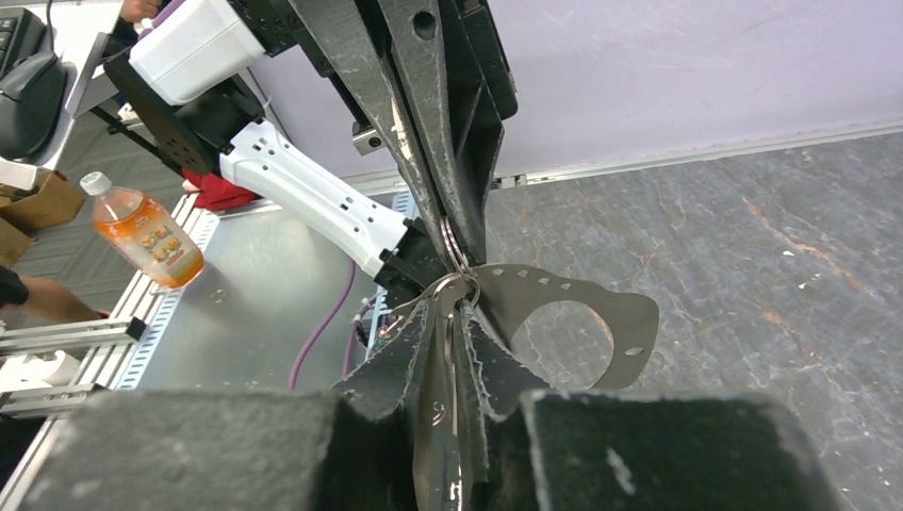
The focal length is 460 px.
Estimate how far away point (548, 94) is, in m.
0.688
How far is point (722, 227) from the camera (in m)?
0.581
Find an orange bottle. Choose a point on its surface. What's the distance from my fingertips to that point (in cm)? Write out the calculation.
Where the fingertips would meet: pixel (444, 309), depth: about 15.0 cm
Orange bottle: pixel (133, 220), depth: about 63.4 cm
Forward = object depth - fingertip depth = 63.4 - 15.0 = 48.4 cm
Right of the fingertips: about -43.7 cm
Down from the fingertips: about -6.7 cm
Straight-line distance = sqrt(forward^2 + right^2 + down^2) = sqrt(48.4^2 + (-43.7)^2 + (-6.7)^2) = 65.6 cm
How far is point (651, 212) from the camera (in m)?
0.622
